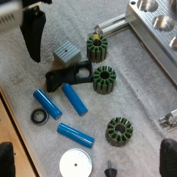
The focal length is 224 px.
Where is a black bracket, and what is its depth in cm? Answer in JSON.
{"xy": [68, 75], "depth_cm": 41.5}
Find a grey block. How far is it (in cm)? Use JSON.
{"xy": [66, 53], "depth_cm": 42.2}
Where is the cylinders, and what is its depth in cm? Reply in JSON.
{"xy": [74, 99], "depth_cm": 39.5}
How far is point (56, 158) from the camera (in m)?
0.368
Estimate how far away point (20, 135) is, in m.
0.389
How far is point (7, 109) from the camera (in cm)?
41.2
